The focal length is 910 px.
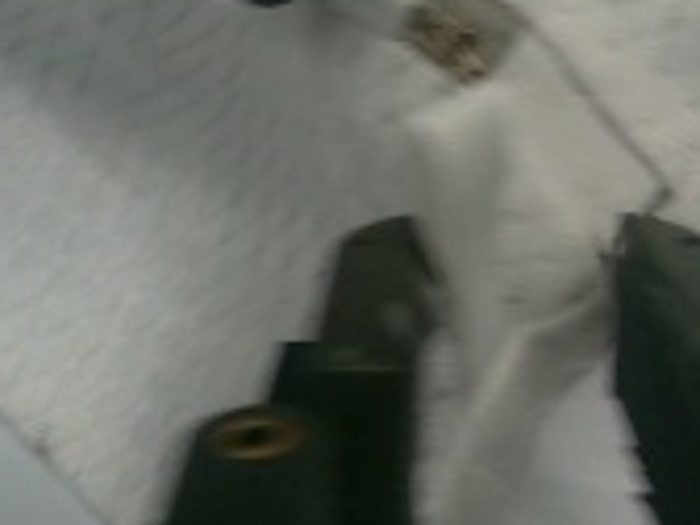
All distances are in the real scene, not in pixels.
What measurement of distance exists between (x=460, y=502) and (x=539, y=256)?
3.6 centimetres

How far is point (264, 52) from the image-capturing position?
0.16 meters

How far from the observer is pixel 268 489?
0.208 ft

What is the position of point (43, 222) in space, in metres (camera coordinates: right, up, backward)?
(-0.049, 0.007, -0.153)

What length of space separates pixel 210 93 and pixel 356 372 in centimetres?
9.7

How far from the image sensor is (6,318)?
0.484 feet

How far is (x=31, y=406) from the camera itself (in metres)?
0.14

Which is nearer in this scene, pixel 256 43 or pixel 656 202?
pixel 656 202

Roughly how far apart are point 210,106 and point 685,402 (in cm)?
10.6

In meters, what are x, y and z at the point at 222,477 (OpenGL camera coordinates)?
(-0.009, -0.015, -0.065)

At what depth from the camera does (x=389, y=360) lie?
0.08 m

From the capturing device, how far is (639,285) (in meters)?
0.09

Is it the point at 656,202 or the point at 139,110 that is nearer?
the point at 656,202

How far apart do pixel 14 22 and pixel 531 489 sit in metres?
0.12

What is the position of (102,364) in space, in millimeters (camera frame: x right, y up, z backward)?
(-38, -16, -145)

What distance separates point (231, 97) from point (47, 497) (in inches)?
2.76

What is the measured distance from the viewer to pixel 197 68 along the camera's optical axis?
162mm

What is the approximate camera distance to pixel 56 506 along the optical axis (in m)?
0.14

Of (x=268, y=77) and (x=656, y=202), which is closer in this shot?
(x=656, y=202)

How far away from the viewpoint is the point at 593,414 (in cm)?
13.6
